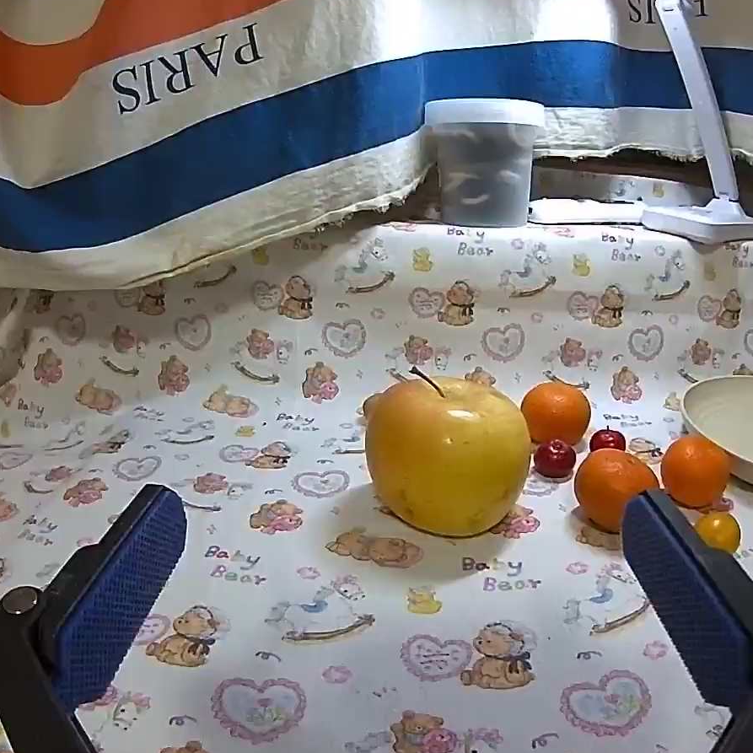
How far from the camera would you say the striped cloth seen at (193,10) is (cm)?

31.5 centimeters.

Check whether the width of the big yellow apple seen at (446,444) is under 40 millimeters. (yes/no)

No.

